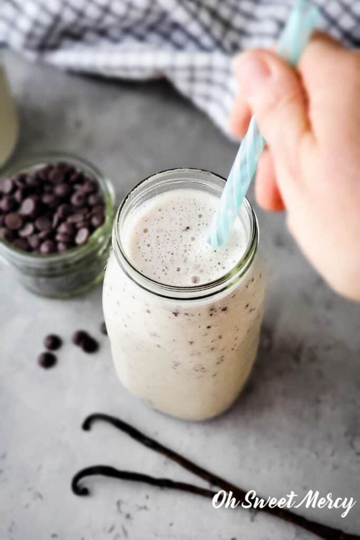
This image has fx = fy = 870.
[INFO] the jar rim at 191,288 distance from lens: 16.3 in
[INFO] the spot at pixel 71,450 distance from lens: 21.4 in
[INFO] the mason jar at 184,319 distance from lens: 17.2 in
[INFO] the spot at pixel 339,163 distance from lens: 14.5 in
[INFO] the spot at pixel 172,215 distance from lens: 18.4 in
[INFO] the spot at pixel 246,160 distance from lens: 15.6 in
